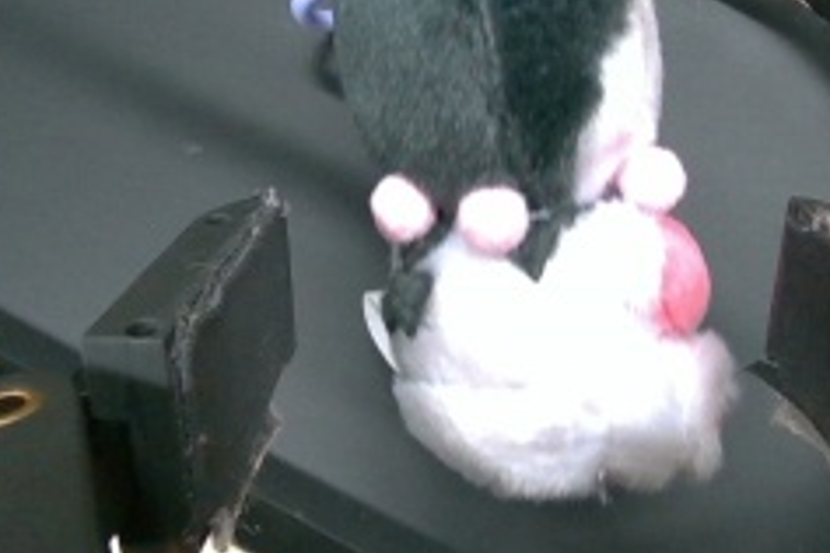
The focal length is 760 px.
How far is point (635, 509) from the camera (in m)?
0.149
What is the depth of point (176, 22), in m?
0.175
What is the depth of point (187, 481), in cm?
6.9
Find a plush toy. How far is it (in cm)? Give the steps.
Pixel: (565, 376)
Edges: (382, 169), (656, 110)
Size in pixels = √((656 − 382)² + (169 − 110)²) = 280 px
Actual size ≈ 4.2 cm
Distance = focal length × actual size / size in pixels = 760 × 4.2 / 280 = 11.4 cm
